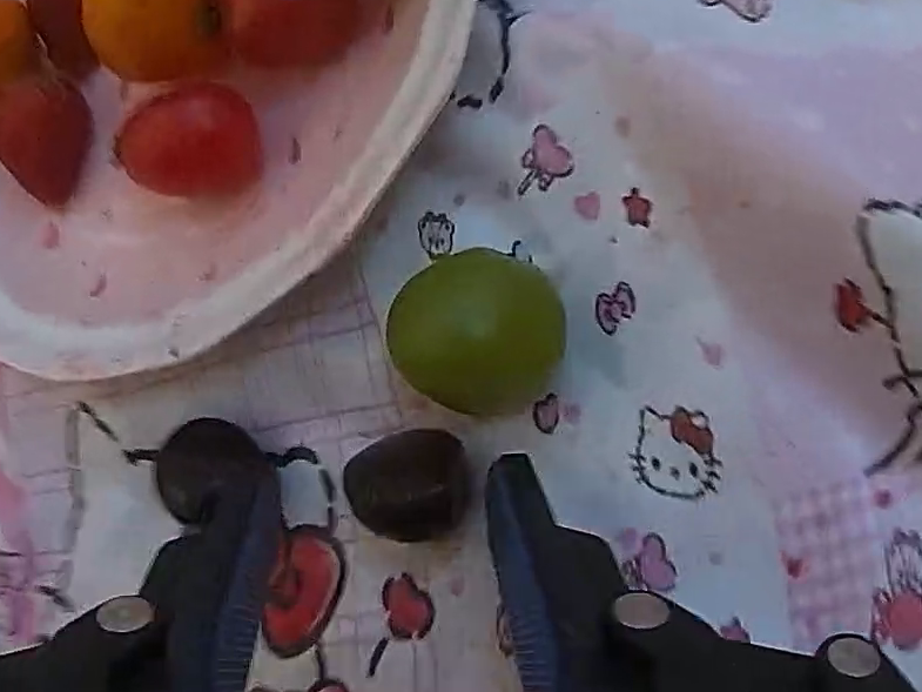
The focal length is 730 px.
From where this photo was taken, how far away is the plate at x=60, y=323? Depth: 6.8 in.
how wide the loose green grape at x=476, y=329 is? It measures about 1.3 in.
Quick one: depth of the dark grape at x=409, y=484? I'd say 5.2 in.
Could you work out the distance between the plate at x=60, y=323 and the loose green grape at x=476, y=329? Best guess: 4.3 in.
